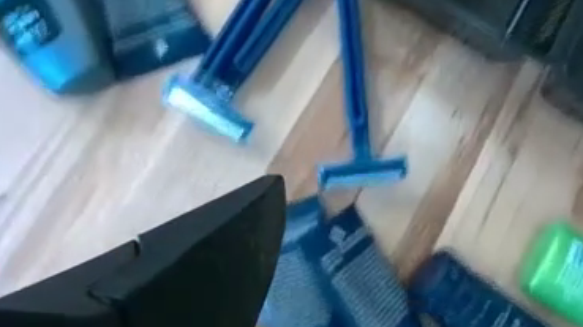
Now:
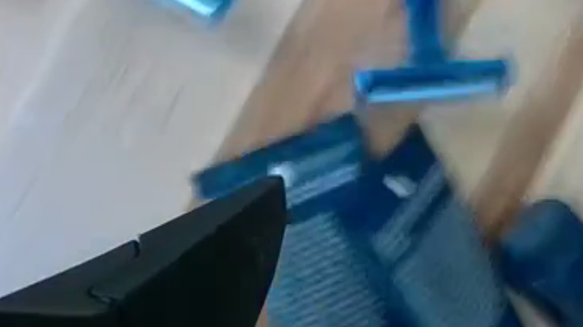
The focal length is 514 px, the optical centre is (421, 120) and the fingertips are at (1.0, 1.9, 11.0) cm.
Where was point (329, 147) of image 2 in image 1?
[302, 215]
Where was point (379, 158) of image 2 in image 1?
[329, 219]
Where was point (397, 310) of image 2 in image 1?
[335, 305]
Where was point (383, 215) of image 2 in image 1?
[328, 249]
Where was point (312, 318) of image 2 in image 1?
[284, 313]
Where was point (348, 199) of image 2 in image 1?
[309, 241]
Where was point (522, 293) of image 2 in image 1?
[425, 308]
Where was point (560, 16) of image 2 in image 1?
[448, 136]
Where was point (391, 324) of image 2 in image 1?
[332, 316]
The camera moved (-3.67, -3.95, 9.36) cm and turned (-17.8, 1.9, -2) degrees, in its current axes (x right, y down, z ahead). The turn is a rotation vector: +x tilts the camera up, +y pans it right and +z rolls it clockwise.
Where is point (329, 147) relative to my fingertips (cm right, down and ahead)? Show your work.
Match in image 1: (302, 215)
Lens distortion: small
With the camera's turn undone = (302, 215) rotated by (17.8, -1.9, 2) degrees = (284, 49)
Parallax in y = 49 - 147 = -98 px
Pixels from centre = 49 - 120 = -71 px
Depth = (focal length * move down - pixels from centre * move ahead) / parallax = (514 * (-3.95) - (-71) * 9.36) / (-98) = (-2030.3 - (-664.56)) / (-98) = -1365.74 / (-98) = 13.9 cm
Right of the camera = (x - centre x) * depth / focal length = (329 - 421) * 13.9 / 514 = -2.5 cm
Down from the camera = (y - centre y) * depth / focal length = (147 - 120) * 13.9 / 514 = 0.7 cm
Offset = (right, down, depth) - fingertips = (-2.5, 0.7, 13.9) - (1.0, 1.9, 11.0) = (-3.5, -1.2, 2.9) cm
Would closing now pinch that exact spot? no
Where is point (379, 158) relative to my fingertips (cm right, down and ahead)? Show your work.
Match in image 1: (329, 219)
Lens distortion: small
With the camera's turn undone = (329, 219) rotated by (17.8, -1.9, 2) degrees = (312, 54)
Parallax in y = 54 - 158 = -104 px
Pixels from centre = 54 - 120 = -66 px
Depth = (focal length * move down - pixels from centre * move ahead) / parallax = (514 * (-3.95) - (-66) * 9.36) / (-104) = (-2030.3 - (-617.76)) / (-104) = -1412.54 / (-104) = 13.6 cm
Right of the camera = (x - centre x) * depth / focal length = (379 - 421) * 13.6 / 514 = -1.1 cm
Down from the camera = (y - centre y) * depth / focal length = (158 - 120) * 13.6 / 514 = 1.0 cm
Offset = (right, down, depth) - fingertips = (-1.1, 1.0, 13.6) - (1.0, 1.9, 11.0) = (-2.1, -0.9, 2.6) cm
Would closing now pinch that exact spot? no
